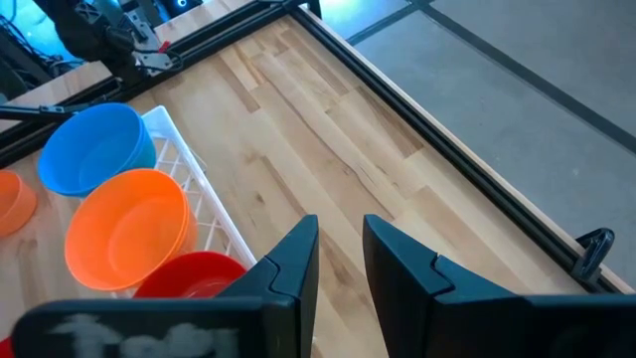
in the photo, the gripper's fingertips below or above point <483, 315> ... above
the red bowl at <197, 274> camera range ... 30 cm
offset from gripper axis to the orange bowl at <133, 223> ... left by 21 cm; down by 11 cm
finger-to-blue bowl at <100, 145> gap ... 41 cm
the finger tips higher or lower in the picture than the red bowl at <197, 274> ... higher
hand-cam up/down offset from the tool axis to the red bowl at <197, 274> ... down by 13 cm
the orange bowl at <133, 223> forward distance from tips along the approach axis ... 21 cm
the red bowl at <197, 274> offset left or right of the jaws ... left by 12 cm
